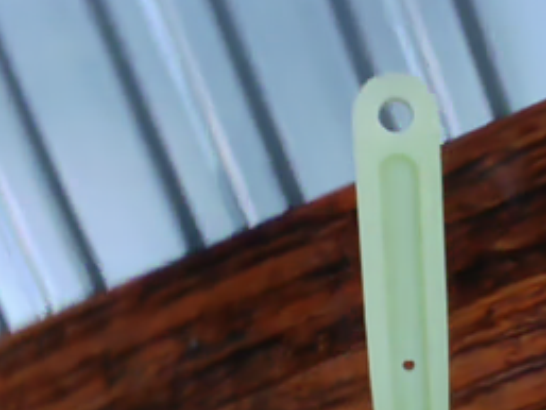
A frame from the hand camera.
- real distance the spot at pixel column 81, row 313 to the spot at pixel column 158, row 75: 0.09 m
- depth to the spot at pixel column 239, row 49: 0.35 m
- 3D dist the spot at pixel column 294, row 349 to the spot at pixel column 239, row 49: 0.11 m
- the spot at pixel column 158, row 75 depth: 0.35 m
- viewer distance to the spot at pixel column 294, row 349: 0.35 m
